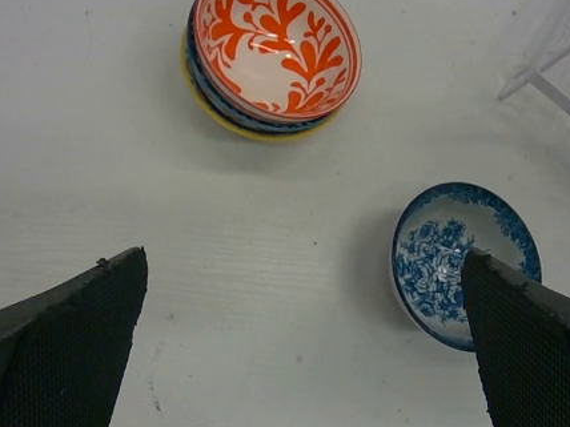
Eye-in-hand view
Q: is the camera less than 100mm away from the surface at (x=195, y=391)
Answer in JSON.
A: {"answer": false}
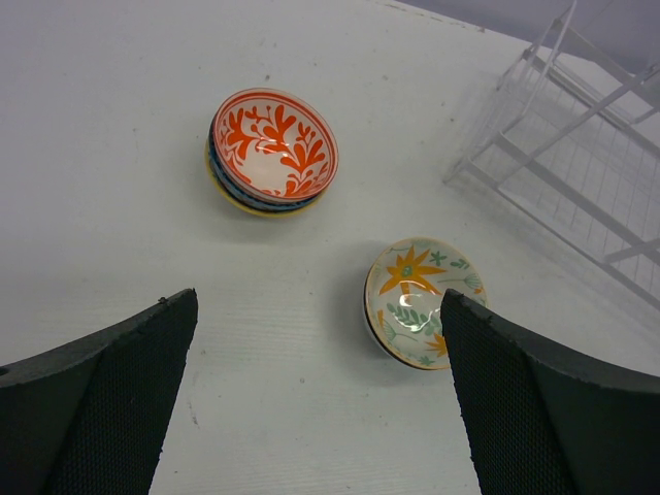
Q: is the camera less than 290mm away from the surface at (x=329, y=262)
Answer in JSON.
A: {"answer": false}
